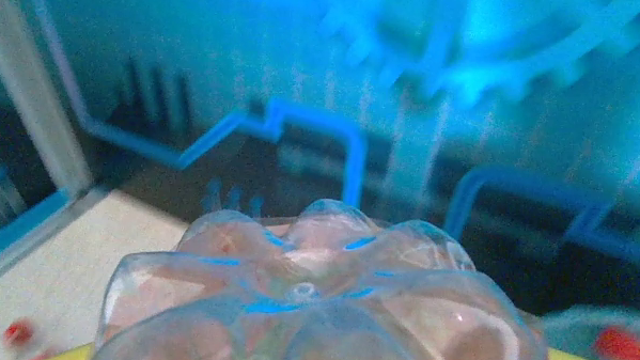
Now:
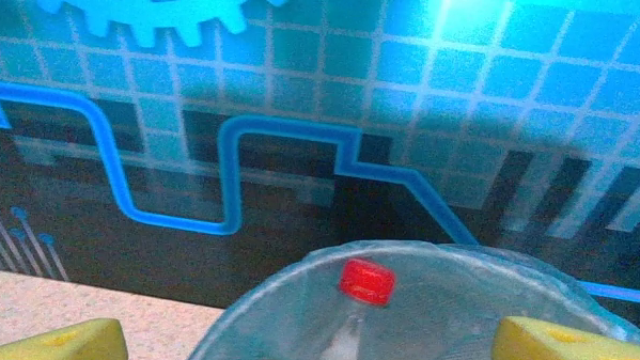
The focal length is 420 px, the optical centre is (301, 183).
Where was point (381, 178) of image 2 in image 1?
[615, 249]
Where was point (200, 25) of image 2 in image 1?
[480, 91]
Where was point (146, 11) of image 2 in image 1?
[436, 74]
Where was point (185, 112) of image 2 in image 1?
[436, 156]
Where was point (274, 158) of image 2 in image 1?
[506, 209]
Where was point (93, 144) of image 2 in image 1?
[342, 165]
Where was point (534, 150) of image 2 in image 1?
out of view
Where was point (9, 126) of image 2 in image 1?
[280, 139]
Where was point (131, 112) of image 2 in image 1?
[387, 148]
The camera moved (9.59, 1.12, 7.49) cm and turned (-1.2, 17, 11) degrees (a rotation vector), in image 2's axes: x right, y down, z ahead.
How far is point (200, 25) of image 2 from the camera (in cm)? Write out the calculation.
Same point in image 1: (480, 91)
Lens distortion: small
Corrected for the turn = (480, 91) rotated by (1.2, -17, -11) degrees = (327, 69)
Shift in x = 327 − 200 = 127 px
Pixels from centre = 327 − 301 = 26 px
Depth = (focal length × move right − pixels from centre × move ahead) ÷ shift = (420 × 9.59 − 26 × 7.49) ÷ 127 = (4027.8 − 194.74) ÷ 127 = 3833.06 ÷ 127 = 30.2 cm
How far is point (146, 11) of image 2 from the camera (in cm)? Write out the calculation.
Same point in image 1: (436, 74)
Lens distortion: small
Corrected for the turn = (436, 74) rotated by (1.2, -17, -11) degrees = (285, 58)
Shift in x = 285 − 146 = 139 px
Pixels from centre = 285 − 301 = -16 px
Depth = (focal length × move right − pixels from centre × move ahead) ÷ shift = (420 × 9.59 − (-16) × 7.49) ÷ 139 = (4027.8 − (-119.84)) ÷ 139 = 4147.64 ÷ 139 = 29.8 cm
